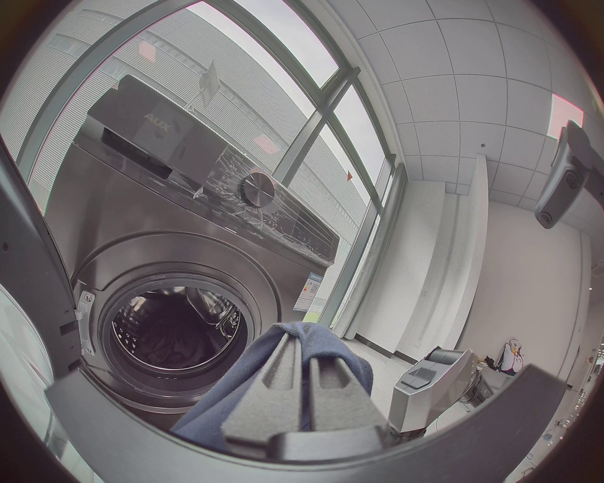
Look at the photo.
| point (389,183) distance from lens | 2390mm |
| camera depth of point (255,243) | 288mm |
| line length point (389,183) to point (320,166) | 1633mm |
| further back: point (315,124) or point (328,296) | point (328,296) |
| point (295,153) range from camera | 1093mm |
